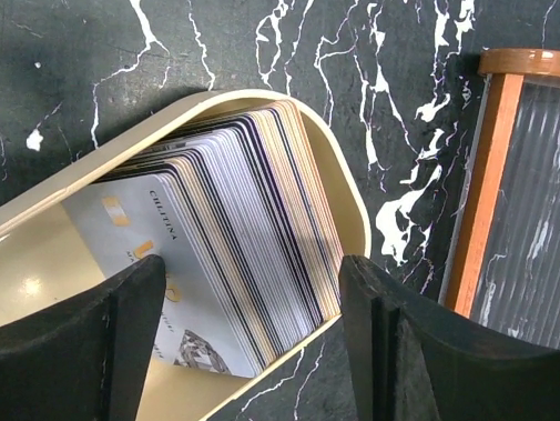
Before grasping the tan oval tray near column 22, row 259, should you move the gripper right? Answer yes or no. no
